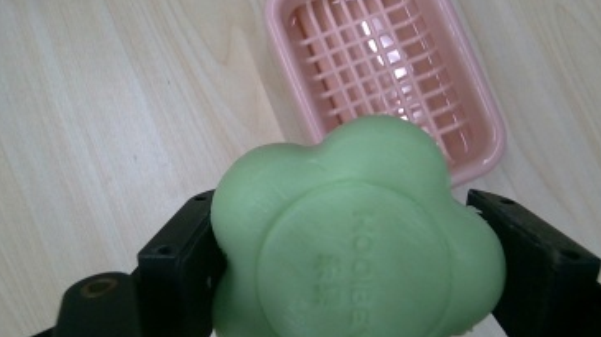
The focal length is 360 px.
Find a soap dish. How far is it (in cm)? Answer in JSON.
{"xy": [372, 46], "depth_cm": 18.3}
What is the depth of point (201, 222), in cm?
7.5
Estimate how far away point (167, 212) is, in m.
0.194
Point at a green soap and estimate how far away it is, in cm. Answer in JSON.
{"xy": [364, 276], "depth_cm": 6.5}
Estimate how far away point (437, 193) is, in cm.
6.9
